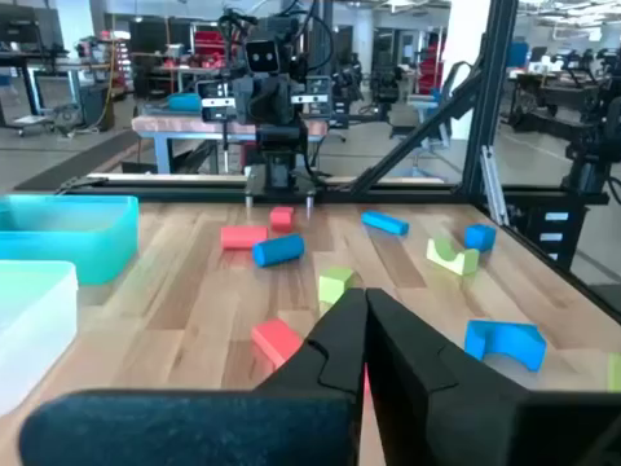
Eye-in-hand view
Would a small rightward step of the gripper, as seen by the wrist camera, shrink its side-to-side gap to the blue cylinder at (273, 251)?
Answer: no
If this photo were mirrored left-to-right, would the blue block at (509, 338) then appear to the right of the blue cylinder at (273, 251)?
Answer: no
